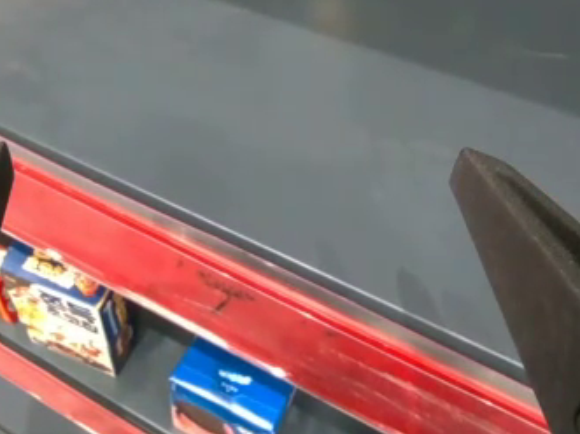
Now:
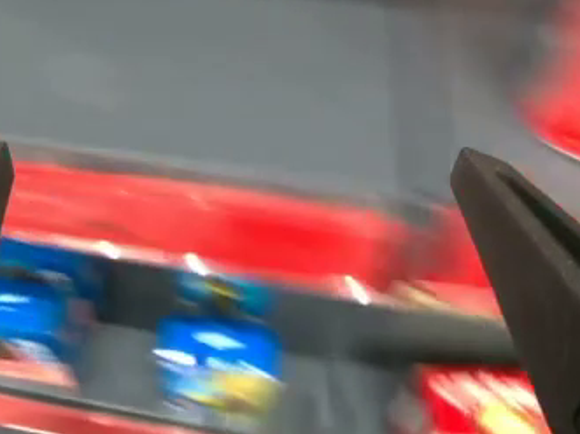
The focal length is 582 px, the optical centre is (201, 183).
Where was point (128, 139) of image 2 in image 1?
hidden
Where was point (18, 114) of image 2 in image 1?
[434, 287]
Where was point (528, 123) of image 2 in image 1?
out of view
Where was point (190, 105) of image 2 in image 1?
out of view
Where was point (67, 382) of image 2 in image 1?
out of view
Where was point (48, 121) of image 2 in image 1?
[470, 306]
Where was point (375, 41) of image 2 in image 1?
out of view
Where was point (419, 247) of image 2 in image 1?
out of view
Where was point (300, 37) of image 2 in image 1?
out of view
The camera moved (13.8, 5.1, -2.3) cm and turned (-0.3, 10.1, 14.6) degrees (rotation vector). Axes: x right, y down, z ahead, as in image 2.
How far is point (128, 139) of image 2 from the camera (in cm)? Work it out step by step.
Same point in image 1: hidden, so can't triangulate
Estimated depth ≈ 25.3 cm
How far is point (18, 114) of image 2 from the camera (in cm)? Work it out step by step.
Same point in image 1: (434, 287)
Lens distortion: small
With the camera's turn undone = (434, 287) rotated by (0.3, -10.1, -14.6) degrees = (339, 232)
Disparity in x = 339 - 18 = 321 px
Pixels from centre = 339 - 201 = 138 px
Depth = (focal length · move right - pixels from centre · move ahead) / disparity = (582 · 13.8 - 138 · (-2.3)) / 321 = (8031.6 - (-317.4)) / 321 = 8349 / 321 = 26.0 cm
